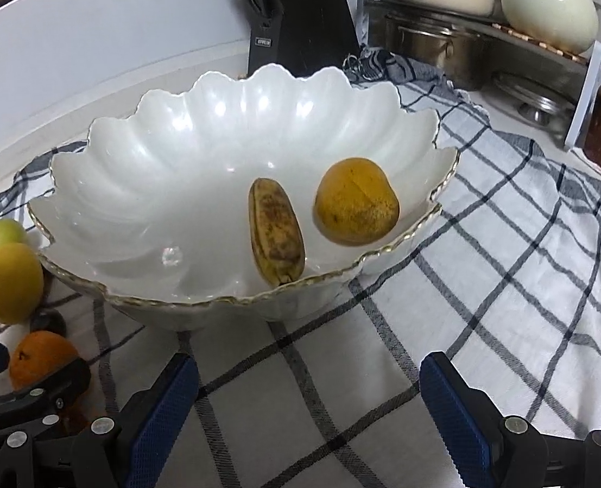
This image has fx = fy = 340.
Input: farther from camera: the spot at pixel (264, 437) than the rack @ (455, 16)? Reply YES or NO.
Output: NO
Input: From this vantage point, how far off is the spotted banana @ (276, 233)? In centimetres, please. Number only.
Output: 18.4
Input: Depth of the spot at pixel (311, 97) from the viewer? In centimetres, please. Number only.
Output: 29.8
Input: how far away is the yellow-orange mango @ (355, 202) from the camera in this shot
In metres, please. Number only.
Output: 0.182
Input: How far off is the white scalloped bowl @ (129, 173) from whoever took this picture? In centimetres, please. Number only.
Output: 26.1
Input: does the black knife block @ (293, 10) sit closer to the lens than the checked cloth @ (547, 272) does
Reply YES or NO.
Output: NO
